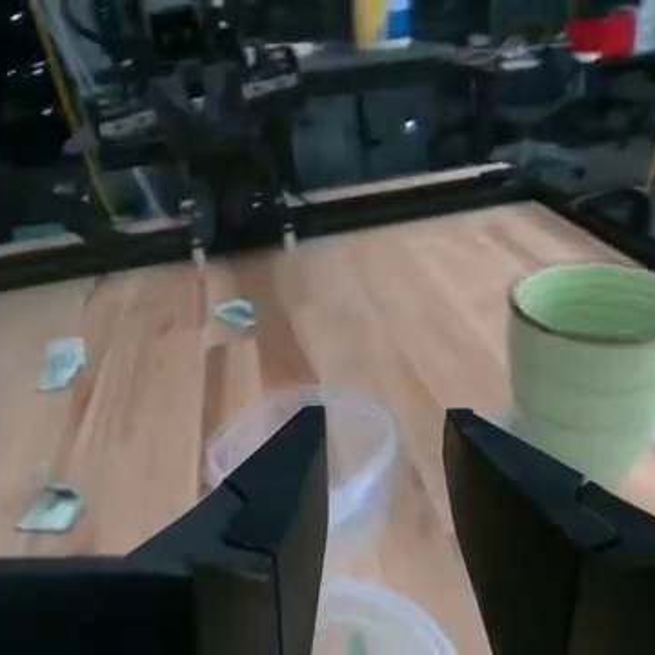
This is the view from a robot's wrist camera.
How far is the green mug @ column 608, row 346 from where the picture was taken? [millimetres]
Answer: 258
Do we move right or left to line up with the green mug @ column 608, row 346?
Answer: right
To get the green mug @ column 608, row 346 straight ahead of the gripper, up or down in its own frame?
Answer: down
